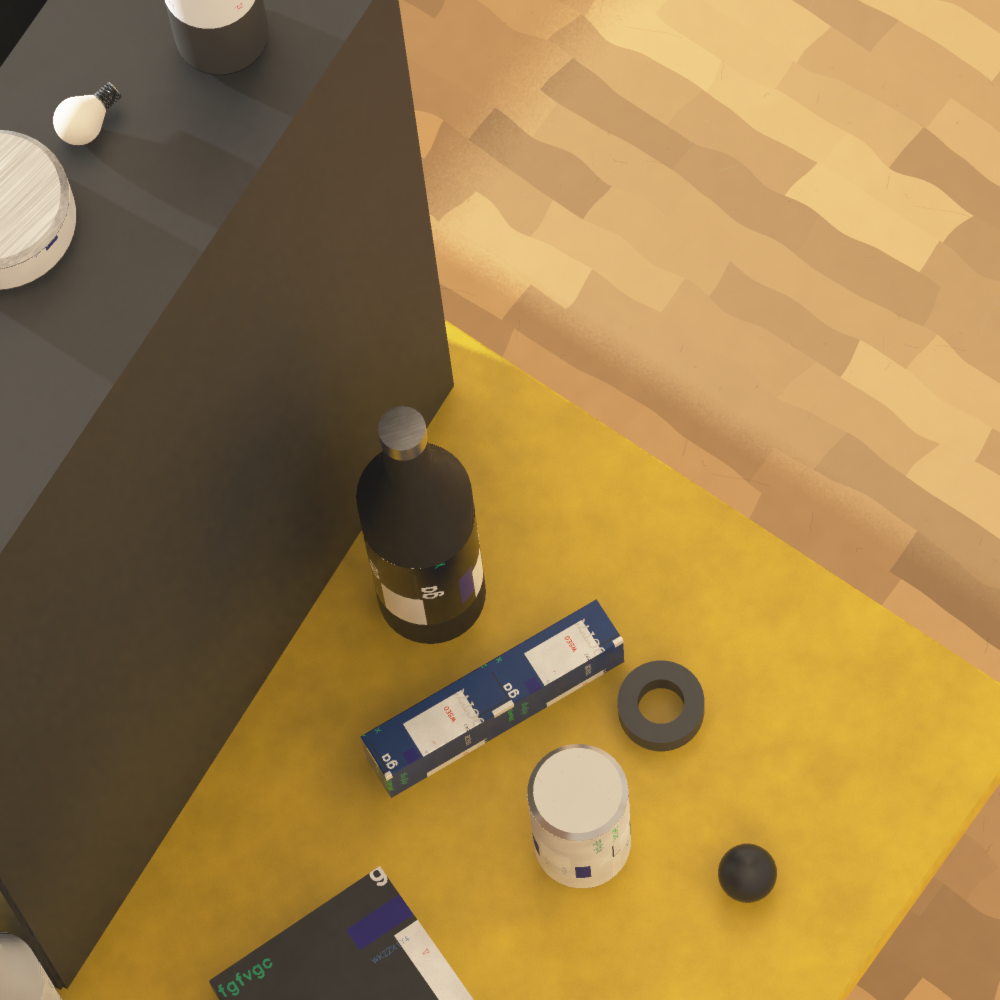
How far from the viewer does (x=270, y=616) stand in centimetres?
262.7

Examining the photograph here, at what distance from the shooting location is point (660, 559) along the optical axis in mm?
2714

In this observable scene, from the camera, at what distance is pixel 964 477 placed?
3.54 metres

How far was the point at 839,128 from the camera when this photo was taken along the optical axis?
367.2cm

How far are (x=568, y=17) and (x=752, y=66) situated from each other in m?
0.18

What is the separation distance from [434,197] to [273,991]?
1.24 meters

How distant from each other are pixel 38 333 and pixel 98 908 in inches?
23.12

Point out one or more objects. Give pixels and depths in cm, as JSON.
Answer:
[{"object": "ball", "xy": [747, 873], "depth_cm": 258.8}, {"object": "box", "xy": [493, 698], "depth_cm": 263.2}]

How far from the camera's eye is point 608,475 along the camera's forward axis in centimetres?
273.9

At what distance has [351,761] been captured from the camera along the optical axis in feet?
8.76

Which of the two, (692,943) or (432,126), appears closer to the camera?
(692,943)

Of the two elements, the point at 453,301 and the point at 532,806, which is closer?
the point at 532,806

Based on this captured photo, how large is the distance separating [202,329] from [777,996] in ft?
2.22

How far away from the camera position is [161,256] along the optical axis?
84.51 inches

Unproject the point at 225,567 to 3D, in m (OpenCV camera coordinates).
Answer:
(-0.175, 0.043, 2.477)

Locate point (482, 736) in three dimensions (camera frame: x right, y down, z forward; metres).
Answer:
(-0.012, 0.162, 2.654)

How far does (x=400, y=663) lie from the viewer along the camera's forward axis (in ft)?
8.84

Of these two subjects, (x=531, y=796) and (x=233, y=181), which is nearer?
(x=233, y=181)
